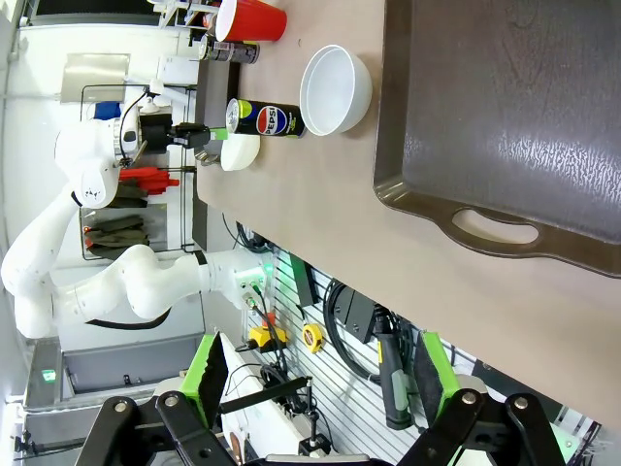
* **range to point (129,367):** 442.0 cm.
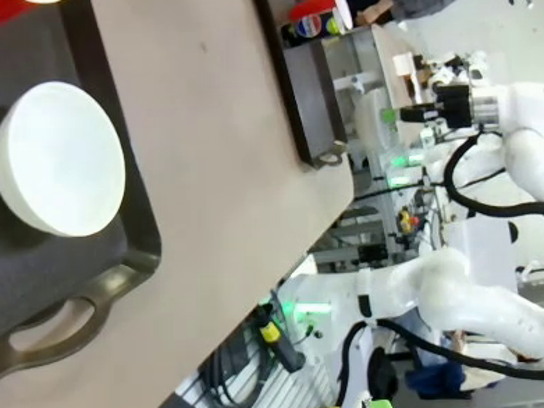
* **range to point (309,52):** 111.1 cm.
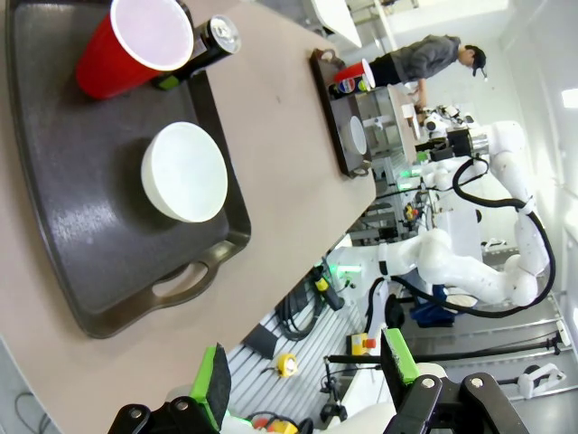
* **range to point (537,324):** 279.8 cm.
